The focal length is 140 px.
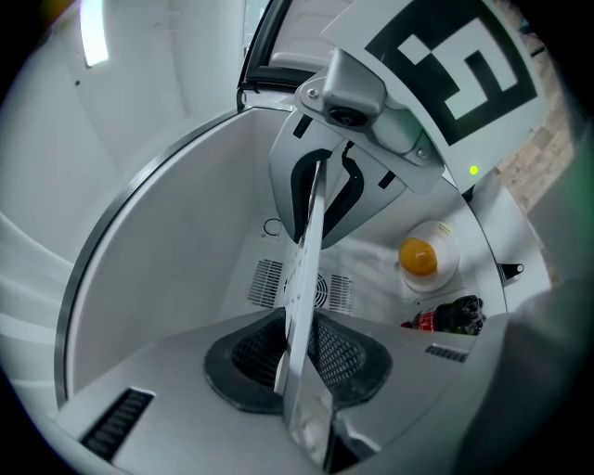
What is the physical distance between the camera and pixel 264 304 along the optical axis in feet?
0.767

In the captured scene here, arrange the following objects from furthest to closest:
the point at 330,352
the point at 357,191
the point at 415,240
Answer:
1. the point at 415,240
2. the point at 357,191
3. the point at 330,352

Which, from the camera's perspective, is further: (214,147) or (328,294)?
(328,294)

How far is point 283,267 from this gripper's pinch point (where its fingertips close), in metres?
0.171

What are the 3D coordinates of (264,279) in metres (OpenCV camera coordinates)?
(-0.062, 0.080, 0.259)

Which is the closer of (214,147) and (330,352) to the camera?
(330,352)

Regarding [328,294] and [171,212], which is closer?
[171,212]

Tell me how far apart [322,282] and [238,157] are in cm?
25.8

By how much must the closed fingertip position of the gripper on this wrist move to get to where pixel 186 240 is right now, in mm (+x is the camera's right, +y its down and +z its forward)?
(-130, -50, 20)

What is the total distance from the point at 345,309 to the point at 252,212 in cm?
28.2

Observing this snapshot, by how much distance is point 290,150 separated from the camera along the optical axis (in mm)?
87

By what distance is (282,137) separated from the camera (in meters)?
0.082

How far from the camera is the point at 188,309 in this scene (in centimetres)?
13.9

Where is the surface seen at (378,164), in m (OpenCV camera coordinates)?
(0.051, -0.047, 0.076)

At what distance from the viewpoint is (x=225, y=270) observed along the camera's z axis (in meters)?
0.227

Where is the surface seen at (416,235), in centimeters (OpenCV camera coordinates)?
(25.2, -0.6, 24.5)

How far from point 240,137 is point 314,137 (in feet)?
0.465

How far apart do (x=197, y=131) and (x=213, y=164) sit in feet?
0.129

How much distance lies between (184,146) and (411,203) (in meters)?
0.342

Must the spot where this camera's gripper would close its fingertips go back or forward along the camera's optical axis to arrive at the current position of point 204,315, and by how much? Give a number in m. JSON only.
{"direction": "forward", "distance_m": 0.057}

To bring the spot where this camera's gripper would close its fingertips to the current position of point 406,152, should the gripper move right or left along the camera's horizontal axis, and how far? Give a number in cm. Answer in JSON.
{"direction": "right", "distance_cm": 4.9}

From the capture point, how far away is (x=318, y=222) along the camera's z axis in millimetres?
112

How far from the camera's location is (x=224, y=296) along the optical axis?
22.3cm

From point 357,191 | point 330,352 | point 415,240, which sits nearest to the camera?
point 330,352

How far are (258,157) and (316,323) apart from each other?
263mm

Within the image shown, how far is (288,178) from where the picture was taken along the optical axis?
102mm

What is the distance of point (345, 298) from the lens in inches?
10.19
